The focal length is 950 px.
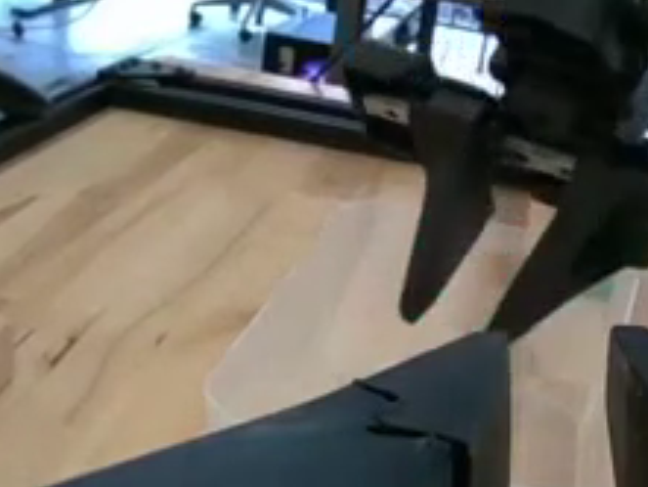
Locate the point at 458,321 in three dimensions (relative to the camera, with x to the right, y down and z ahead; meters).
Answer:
(0.076, 0.043, 0.520)

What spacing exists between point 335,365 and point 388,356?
2.8cm

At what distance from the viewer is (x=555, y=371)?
1.591 feet

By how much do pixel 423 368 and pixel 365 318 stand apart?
16.54 inches

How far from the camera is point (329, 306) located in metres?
0.493

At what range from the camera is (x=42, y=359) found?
0.454 meters

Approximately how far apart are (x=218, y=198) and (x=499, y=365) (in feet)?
1.872

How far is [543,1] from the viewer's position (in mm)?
311

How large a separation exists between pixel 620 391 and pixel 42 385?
1.242 ft

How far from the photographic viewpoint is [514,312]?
32.7 centimetres

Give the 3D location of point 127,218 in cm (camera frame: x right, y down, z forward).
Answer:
(-11.7, -1.6, 60.9)

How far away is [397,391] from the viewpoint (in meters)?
0.083

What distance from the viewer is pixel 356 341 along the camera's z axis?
0.490 metres

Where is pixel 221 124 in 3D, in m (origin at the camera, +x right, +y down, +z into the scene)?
(-0.080, -0.097, 0.793)

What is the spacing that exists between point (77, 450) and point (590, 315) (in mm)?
298

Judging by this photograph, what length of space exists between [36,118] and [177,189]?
0.124m

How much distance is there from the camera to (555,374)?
482 mm

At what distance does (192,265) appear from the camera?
0.558 meters
